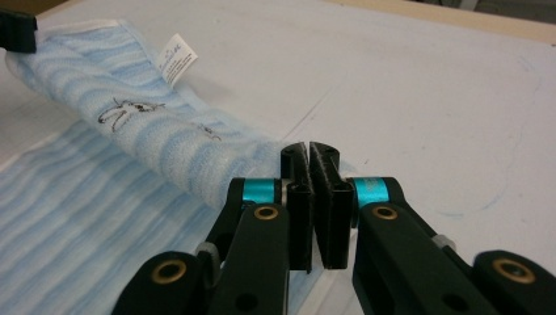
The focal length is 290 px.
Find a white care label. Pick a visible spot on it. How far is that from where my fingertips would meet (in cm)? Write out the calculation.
Where the fingertips would meet: pixel (300, 173), depth ≈ 11.2 cm
White care label: pixel (176, 58), depth ≈ 22.8 cm
Ahead = object depth - fingertip depth = 22.8 - 11.2 = 11.6 cm
Right of the fingertips ≈ -9.0 cm
Down from the fingertips ≈ -8.6 cm
Total distance = √(ahead² + right² + down²) = √(11.6² + (-9.0)² + (-8.6)²) = 17.0 cm
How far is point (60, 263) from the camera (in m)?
0.173
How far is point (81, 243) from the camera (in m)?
0.179
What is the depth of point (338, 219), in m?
0.077
